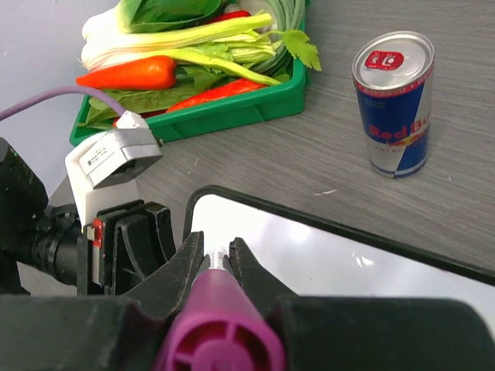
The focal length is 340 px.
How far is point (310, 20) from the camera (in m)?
0.46
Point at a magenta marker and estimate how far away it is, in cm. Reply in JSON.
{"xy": [215, 358], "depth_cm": 4.8}
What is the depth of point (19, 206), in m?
0.25
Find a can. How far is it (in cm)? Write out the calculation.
Location: (392, 105)
Edge pixels: (359, 104), (431, 104)
Span in pixels = 431 − 359 = 72 px
Real span ≈ 4.9 cm
Depth = focal length × real span ÷ span in pixels = 340 × 4.9 ÷ 72 = 23.1 cm
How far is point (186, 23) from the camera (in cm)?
40.7
